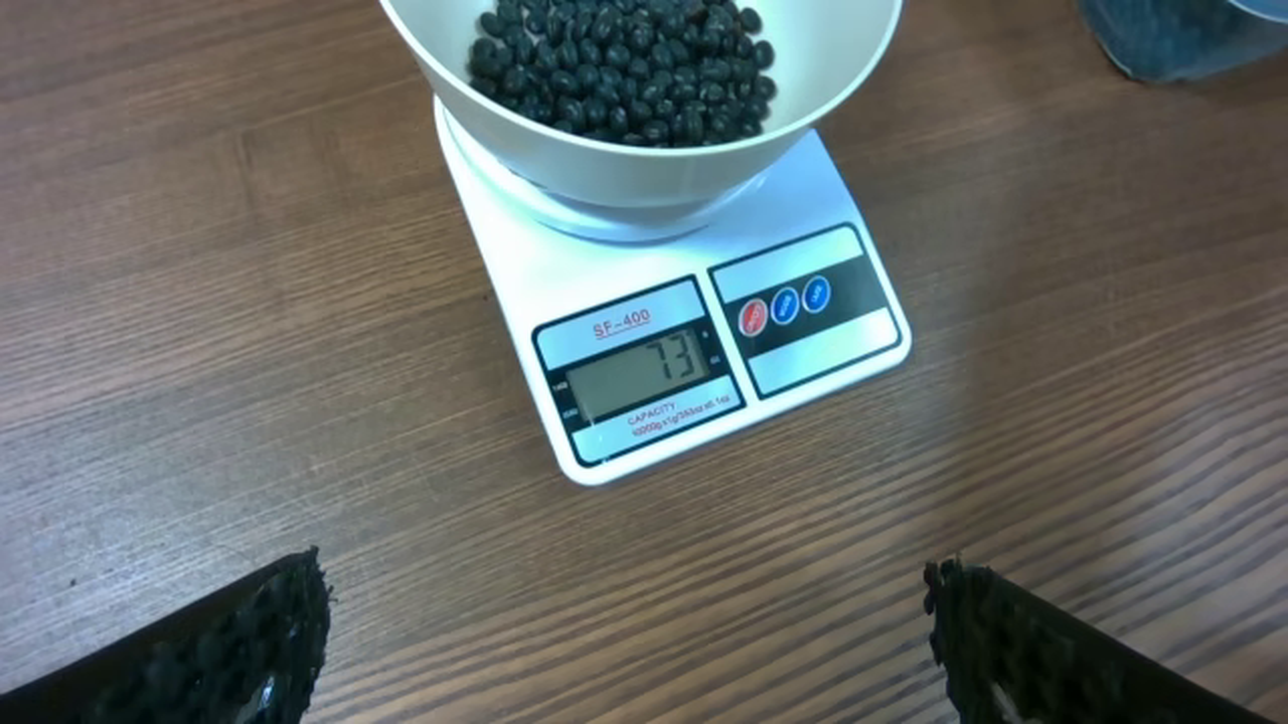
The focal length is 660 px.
Query: The display located at (659,365) width, in centimeters? Answer in JSON.
Result: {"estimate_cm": 2.0}
Query: How long is it, the display located at (659,365), in centimeters? Answer in JSON.
Result: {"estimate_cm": 5.1}
Query: How far apart, point to point, are the scale located at (705,312) and the bowl located at (830,33), in centimeters? Answer in JSON.
Result: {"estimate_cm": 11.1}
